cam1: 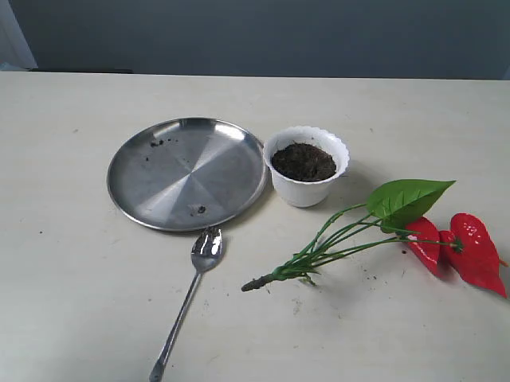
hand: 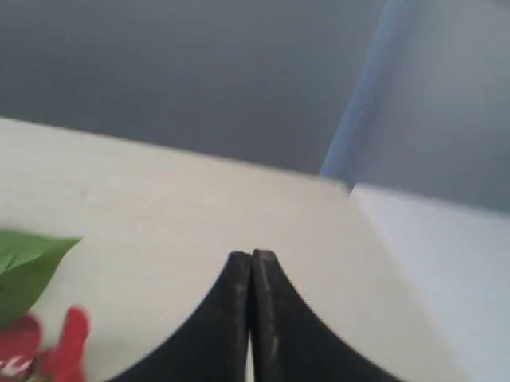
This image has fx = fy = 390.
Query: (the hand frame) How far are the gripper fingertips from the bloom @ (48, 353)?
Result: 26.9 centimetres.
